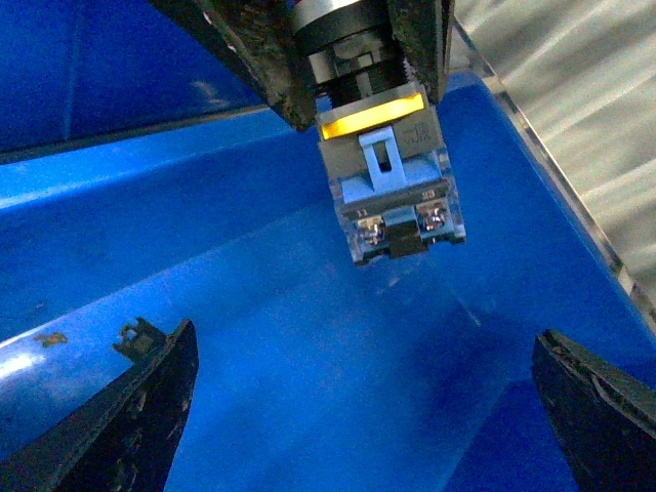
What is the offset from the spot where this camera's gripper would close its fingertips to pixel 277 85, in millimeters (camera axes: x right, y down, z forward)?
(-21, -65, 3)

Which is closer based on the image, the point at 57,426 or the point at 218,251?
the point at 57,426

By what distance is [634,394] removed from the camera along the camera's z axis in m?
0.072

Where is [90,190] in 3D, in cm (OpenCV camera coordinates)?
(-9.9, -2.5, 17.0)

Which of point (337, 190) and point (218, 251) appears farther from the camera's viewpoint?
point (218, 251)

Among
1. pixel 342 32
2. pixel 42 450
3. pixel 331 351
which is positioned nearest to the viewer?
pixel 42 450

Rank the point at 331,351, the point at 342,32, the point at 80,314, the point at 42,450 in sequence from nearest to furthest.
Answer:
the point at 42,450 < the point at 342,32 < the point at 80,314 < the point at 331,351

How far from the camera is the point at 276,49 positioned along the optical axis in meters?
0.099

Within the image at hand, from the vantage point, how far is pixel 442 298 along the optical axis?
48.8cm

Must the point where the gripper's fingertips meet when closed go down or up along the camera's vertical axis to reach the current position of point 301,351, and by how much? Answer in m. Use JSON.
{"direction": "down", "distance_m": 0.064}

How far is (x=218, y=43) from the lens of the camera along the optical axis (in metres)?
0.089

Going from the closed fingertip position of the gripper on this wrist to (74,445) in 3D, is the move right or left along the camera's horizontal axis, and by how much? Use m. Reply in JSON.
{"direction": "left", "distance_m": 0.047}

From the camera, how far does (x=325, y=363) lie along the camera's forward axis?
36.3 cm

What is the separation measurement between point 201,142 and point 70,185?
6.7 centimetres

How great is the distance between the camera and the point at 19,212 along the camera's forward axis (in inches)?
5.98

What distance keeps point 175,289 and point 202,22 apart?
254 millimetres

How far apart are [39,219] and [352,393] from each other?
0.282 m

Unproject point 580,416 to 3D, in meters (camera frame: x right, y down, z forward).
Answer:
(0.051, 0.034, 0.082)

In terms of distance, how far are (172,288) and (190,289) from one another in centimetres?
1.3

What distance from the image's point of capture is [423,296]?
1.539 feet

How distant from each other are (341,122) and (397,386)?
1.129ft

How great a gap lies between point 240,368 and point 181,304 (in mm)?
66

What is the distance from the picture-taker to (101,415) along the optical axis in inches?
2.69

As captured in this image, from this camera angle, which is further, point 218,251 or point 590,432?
point 218,251

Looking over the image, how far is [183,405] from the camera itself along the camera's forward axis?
0.093 meters

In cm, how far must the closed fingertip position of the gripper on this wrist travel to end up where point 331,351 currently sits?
28.0

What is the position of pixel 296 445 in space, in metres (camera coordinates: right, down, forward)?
(-0.025, 0.152, 0.318)
